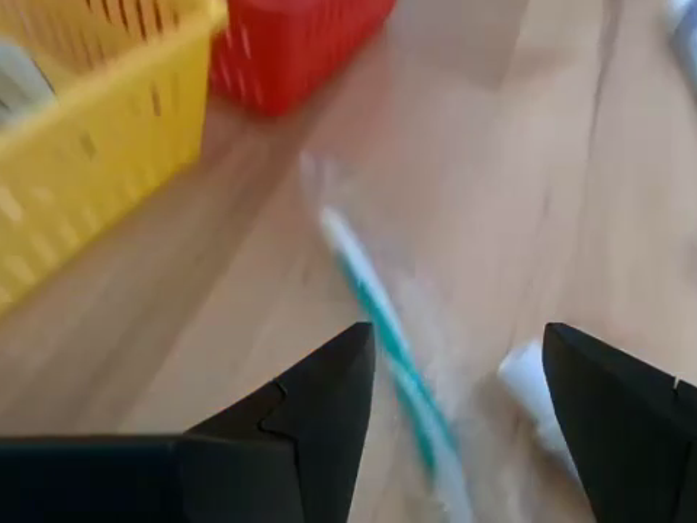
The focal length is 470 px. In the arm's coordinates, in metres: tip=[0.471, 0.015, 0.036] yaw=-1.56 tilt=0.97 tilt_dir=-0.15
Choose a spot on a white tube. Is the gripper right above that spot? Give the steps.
White tube: at (533, 391)
Going straight down, the gripper lands at: (427, 398)
Offset right in the picture: about 0.032 m
Offset up in the picture: about 0.004 m
Picture right, in the arm's axes = (cos(yaw), sin(yaw)) = (cos(-1.56), sin(-1.56)) = (0.011, -1.000)
Picture up, in the arm's axes = (-sin(yaw), cos(yaw)) = (1.000, 0.011)
Move = offset right * picture right + offset up * picture up = 0.032 * (0.011, -1.000) + 0.004 * (1.000, 0.011) = (0.004, -0.032) m
Target = tip + move = (0.471, 0.015) + (0.004, -0.032) = (0.475, -0.017) m
Distance to move = sqrt(0.004^2 + (-0.032)^2) = 0.032 m
Lined up (within 0.02 m)? 0.032 >= 0.02, so no
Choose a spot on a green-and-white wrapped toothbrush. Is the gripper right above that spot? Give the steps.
Green-and-white wrapped toothbrush: at (385, 342)
Going straight down, the gripper lands at: (427, 398)
Offset right in the picture: about -0.013 m
Offset up in the picture: about 0.016 m
Picture right, in the arm's axes = (cos(yaw), sin(yaw)) = (cos(-1.56), sin(-1.56)) = (0.011, -1.000)
Picture up, in the arm's axes = (-sin(yaw), cos(yaw)) = (1.000, 0.011)
Move = offset right * picture right + offset up * picture up = -0.013 * (0.011, -1.000) + 0.016 * (1.000, 0.011) = (0.016, 0.013) m
Target = tip + move = (0.471, 0.015) + (0.016, 0.013) = (0.487, 0.028) m
Distance to move = sqrt(0.016^2 + 0.013^2) = 0.021 m
Lined up (within 0.02 m)? 0.021 >= 0.02, so no
